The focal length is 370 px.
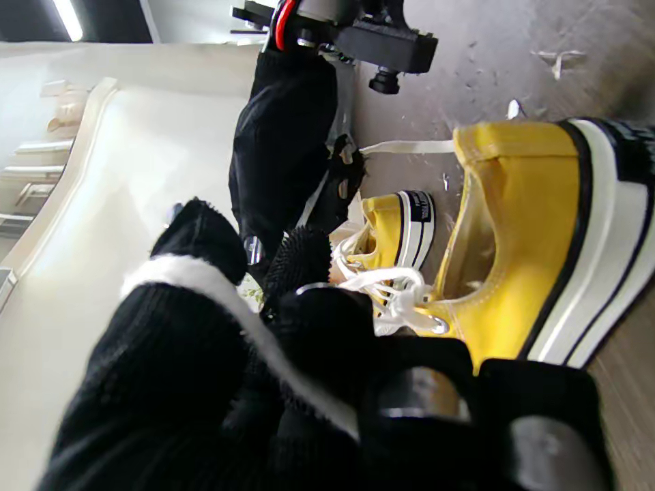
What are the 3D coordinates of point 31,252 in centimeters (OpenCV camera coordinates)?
(-41.0, 1.0, 51.9)

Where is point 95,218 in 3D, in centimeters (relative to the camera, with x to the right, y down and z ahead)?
(-34.9, -4.0, 56.6)

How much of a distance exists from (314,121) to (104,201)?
0.49 metres

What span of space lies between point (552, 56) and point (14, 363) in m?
0.59

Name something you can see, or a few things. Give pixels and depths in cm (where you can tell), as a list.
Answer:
- lace (252, 326)
- glove (182, 369): 7.9 cm

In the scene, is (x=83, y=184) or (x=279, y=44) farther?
(x=83, y=184)

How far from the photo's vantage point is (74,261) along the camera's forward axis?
52.2 cm

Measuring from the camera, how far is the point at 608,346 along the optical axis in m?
0.14

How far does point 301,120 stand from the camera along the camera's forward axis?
0.22m

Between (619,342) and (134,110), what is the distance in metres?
0.79

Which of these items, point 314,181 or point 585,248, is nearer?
point 585,248

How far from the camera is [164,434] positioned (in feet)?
0.23

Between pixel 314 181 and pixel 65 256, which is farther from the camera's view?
pixel 65 256

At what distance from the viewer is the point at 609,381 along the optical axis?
0.14 m

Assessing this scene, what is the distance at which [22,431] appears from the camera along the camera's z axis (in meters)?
0.40

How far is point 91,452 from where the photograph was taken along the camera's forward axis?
0.07 metres

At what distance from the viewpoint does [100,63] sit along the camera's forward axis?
77.7 cm

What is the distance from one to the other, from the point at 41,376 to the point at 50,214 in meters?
0.25
